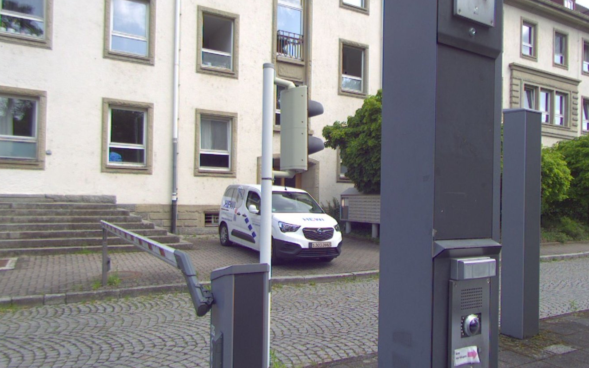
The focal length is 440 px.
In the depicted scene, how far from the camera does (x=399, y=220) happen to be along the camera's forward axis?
13730mm

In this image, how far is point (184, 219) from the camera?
1505cm

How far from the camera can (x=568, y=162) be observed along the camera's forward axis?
18557 mm

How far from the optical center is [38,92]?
43.0 feet

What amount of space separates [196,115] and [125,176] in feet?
10.2

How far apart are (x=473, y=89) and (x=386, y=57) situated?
30 cm

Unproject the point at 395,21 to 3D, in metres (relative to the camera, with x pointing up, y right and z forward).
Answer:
(0.46, 0.30, 1.28)

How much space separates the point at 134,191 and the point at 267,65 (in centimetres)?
1250

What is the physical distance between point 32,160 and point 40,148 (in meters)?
0.42

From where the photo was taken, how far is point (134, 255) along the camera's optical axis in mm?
9908

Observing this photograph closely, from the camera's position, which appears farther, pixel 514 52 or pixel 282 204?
pixel 282 204

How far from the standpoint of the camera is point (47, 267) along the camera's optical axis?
8593 millimetres

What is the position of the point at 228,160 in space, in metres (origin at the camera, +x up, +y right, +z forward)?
(0.83, -2.42, 16.02)

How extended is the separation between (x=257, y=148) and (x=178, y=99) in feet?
42.4

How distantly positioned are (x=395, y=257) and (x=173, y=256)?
18.2 feet

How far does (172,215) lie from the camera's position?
48.4ft

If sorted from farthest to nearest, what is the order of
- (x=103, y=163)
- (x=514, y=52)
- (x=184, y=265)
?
(x=103, y=163), (x=184, y=265), (x=514, y=52)

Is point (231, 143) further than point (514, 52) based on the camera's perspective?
Yes

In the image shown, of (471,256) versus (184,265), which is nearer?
(184,265)

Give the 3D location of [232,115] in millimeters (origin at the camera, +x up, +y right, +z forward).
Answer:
(2397, -2265, 15983)

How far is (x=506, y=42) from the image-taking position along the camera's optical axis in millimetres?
1293

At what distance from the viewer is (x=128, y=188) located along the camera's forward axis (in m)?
14.3

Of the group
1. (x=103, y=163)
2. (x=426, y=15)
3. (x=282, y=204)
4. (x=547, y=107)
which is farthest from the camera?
(x=547, y=107)
